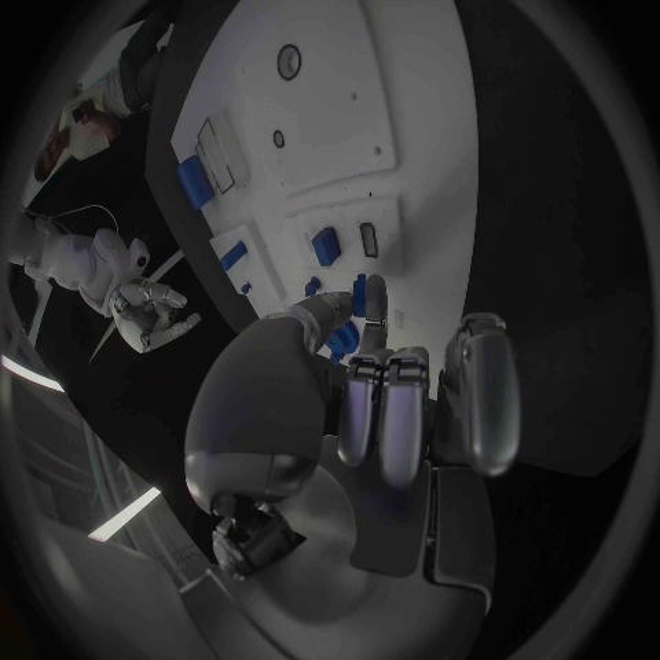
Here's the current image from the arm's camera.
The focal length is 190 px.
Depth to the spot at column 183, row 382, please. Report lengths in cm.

101.7 centimetres.

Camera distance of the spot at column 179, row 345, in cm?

102.4 centimetres.

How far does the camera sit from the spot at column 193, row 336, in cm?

108.7 centimetres.

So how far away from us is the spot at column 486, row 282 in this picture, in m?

0.113 metres.

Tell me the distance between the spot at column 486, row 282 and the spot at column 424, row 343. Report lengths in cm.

8.3 centimetres.

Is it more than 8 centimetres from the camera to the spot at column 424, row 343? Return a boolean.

True

